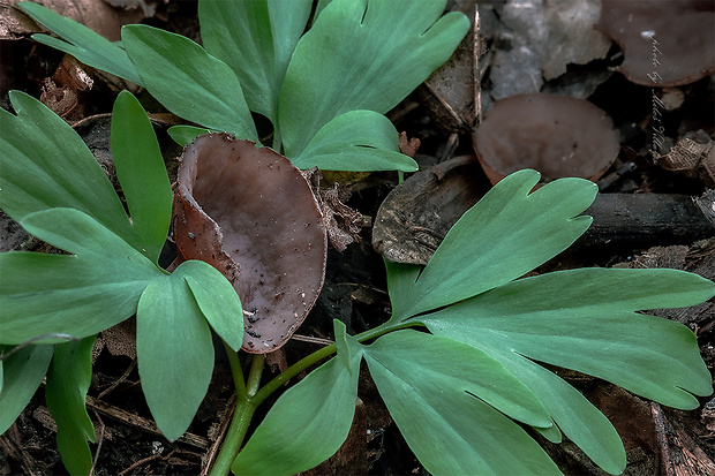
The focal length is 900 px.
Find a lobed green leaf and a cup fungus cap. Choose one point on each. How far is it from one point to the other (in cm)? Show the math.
Lobed green leaf: pixel (502, 239), depth ≈ 10.5 cm
Cup fungus cap: pixel (253, 231), depth ≈ 10.8 cm
Offset across the image ≈ 2.9 cm
Depth offset = 10.8 − 10.5 = 0.3 cm
Straight-line distance = √(offset across the image² + depth offset²) = √(2.9² + 0.3²) = 2.9 cm
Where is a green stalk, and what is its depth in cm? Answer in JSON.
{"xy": [236, 374], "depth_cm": 10.4}
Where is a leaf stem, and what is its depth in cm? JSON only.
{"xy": [268, 388], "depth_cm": 10.5}
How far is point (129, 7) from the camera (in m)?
0.128
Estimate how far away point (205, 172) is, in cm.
10.6
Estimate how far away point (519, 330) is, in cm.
10.2
